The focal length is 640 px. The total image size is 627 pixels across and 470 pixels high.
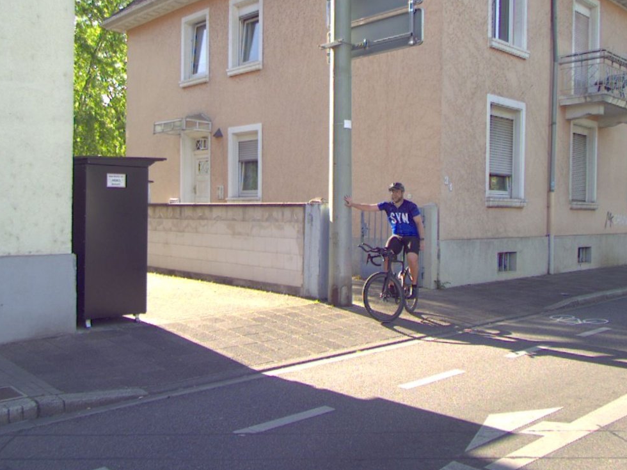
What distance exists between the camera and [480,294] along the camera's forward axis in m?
11.8

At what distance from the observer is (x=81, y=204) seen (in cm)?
718

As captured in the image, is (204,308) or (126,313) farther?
(204,308)

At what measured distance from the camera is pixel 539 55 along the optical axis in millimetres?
15272

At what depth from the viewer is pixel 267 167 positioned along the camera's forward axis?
1575 centimetres

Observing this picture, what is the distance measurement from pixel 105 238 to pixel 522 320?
6.03 m

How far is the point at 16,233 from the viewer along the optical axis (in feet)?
21.2

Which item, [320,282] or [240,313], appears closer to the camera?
[240,313]

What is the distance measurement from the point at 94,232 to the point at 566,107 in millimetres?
13059

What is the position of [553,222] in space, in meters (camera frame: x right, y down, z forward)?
(5.61, -0.30, 15.98)

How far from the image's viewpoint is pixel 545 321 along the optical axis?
9.50 meters

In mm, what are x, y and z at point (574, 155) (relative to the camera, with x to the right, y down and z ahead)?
(6457, -1932, 16851)

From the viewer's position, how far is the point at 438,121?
12.6 metres

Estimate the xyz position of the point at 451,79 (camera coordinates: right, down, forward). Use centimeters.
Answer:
(262, -289, 1260)

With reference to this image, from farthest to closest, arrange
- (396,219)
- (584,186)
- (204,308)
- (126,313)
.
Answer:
(584,186)
(396,219)
(204,308)
(126,313)

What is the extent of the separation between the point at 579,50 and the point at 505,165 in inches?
142

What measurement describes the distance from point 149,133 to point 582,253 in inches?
497

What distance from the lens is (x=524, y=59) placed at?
14.6 metres

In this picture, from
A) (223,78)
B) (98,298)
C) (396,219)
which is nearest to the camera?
(98,298)

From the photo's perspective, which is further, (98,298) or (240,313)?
(240,313)

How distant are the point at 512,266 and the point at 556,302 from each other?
10.4 feet

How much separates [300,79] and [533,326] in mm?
8104

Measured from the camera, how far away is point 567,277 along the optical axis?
14.6m
